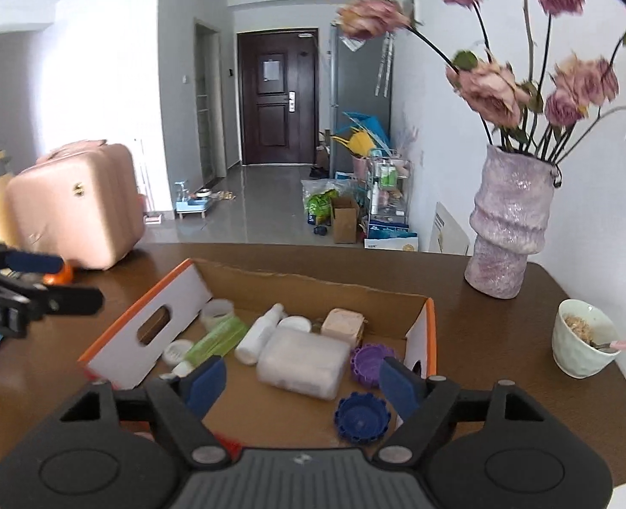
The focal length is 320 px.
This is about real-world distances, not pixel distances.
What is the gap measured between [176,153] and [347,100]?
168.8 cm

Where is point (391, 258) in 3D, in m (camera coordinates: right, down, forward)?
(0.148, 0.006, 0.584)

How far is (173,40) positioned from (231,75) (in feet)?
5.770

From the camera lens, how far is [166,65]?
2.264m

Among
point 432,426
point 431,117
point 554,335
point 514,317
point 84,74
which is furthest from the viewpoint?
point 84,74

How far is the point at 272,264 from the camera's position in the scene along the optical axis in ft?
1.834

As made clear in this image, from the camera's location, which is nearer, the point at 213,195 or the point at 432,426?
the point at 432,426

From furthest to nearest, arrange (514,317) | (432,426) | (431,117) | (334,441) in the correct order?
(431,117) > (514,317) > (334,441) > (432,426)

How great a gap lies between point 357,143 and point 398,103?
0.499 m

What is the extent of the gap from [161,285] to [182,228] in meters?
2.501

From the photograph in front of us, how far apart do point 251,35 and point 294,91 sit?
1137 millimetres

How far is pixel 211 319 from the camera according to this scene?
0.385m

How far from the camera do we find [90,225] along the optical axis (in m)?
0.477

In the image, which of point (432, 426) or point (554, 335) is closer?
point (432, 426)

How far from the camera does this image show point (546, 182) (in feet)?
1.181

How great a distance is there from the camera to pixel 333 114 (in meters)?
2.785

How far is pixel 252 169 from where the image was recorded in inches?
177.44

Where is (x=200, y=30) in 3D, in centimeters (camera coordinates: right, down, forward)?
(-127.9, -269.6, 289.5)

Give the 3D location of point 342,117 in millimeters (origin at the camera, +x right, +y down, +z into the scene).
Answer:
(277, -1280, 2762)

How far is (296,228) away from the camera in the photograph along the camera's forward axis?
102.76 inches

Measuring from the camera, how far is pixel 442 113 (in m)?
1.356

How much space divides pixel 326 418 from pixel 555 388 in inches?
11.97
